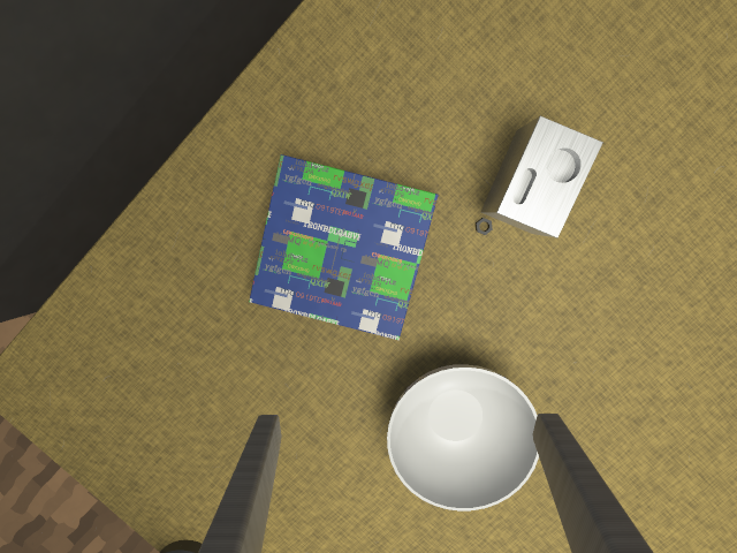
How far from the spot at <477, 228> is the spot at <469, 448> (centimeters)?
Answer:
25.0
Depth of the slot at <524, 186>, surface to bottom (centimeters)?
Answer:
1.4
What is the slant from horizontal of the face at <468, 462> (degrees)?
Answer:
42
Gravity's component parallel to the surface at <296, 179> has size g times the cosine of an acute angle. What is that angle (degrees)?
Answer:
90
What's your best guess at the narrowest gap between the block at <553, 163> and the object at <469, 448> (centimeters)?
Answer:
14.2
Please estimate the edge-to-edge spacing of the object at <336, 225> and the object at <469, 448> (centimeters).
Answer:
4.4
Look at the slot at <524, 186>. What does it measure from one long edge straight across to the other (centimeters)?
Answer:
1.2
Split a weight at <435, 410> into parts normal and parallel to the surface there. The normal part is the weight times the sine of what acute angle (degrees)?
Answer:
90
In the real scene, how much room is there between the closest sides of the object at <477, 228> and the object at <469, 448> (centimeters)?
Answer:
13.7
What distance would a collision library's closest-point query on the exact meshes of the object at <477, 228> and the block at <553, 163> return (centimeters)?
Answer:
0.4
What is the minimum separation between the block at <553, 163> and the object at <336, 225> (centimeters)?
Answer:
5.1
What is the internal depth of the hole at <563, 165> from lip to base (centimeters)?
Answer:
1.3
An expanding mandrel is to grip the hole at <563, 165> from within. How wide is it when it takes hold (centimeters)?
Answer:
3.0
